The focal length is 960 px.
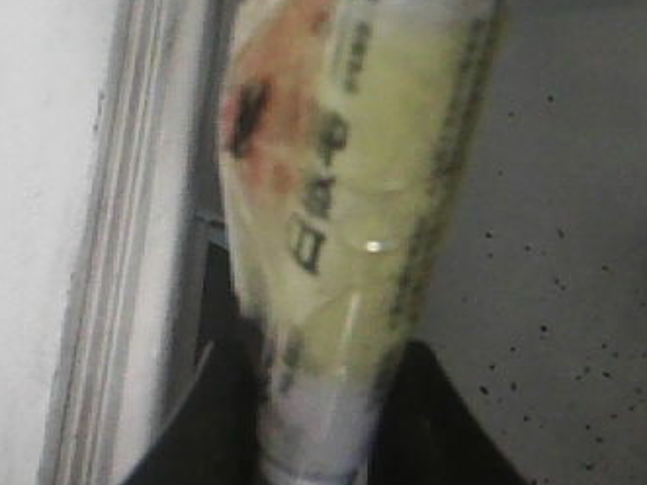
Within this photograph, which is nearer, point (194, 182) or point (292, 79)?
point (292, 79)

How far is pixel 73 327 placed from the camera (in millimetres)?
173

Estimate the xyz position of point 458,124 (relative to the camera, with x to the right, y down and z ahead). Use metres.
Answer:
(0.013, -0.011, 0.092)

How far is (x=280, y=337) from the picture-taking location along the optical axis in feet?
0.356

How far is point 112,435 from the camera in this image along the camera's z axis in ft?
0.565

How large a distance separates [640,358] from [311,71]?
0.927 metres

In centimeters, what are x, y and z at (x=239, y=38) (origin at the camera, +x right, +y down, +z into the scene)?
(-0.9, -2.2, 10.3)

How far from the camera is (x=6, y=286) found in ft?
0.550

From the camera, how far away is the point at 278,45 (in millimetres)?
97

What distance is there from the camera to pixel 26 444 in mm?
167

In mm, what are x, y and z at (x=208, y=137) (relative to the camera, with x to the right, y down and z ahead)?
(-23, -20, 187)

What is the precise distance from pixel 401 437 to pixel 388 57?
36mm

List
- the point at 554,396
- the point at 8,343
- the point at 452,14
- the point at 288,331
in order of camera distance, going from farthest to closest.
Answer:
the point at 554,396 → the point at 8,343 → the point at 288,331 → the point at 452,14

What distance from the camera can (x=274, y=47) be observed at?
0.097 m

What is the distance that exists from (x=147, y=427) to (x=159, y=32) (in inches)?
2.89

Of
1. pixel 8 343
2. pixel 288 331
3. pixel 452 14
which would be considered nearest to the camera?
pixel 452 14

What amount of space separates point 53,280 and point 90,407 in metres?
0.023

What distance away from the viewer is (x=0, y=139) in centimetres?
16.9

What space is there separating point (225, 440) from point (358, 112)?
3.3 cm

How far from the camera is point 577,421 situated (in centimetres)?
95.5

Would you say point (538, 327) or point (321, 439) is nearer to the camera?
point (321, 439)

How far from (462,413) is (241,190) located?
0.033m

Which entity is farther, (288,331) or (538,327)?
(538,327)
